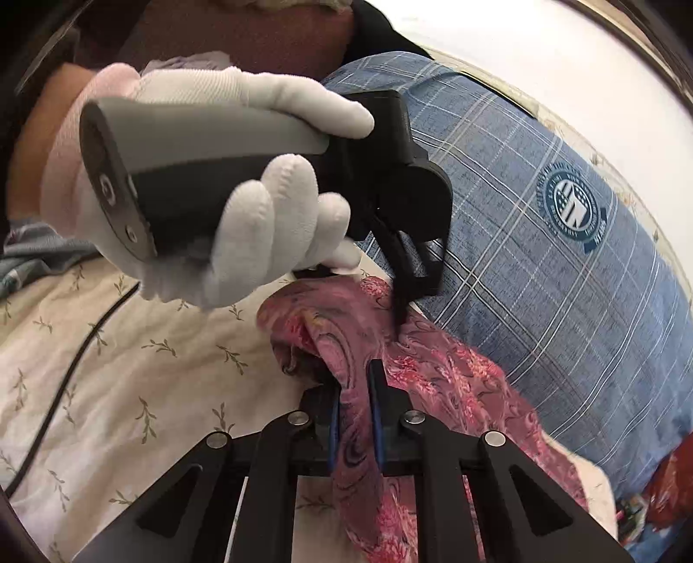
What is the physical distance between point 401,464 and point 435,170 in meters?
0.109

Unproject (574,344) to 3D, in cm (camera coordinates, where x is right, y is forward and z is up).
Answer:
(35.5, 30.6, -7.6)

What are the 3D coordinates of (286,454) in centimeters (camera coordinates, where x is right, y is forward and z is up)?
(-1.8, 6.2, -4.3)

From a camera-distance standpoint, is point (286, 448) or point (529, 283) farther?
point (529, 283)

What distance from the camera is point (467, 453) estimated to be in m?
0.063

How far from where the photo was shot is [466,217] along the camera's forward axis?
0.362m

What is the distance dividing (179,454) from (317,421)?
0.085 m

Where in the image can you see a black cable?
[62, 390]

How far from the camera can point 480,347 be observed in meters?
0.352

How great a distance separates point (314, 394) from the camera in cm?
9.7

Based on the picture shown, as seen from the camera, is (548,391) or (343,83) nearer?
(548,391)

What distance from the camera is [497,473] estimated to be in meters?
0.050

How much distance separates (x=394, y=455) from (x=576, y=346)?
0.422 meters

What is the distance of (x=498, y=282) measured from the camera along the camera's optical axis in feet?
1.136

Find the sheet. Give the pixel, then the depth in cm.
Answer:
(130, 368), 11.1 cm

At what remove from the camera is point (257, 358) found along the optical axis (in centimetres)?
16.3

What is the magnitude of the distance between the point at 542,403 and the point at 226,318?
0.447m

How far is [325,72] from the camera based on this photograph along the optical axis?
0.461 meters

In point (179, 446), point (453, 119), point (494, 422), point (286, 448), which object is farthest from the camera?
point (453, 119)
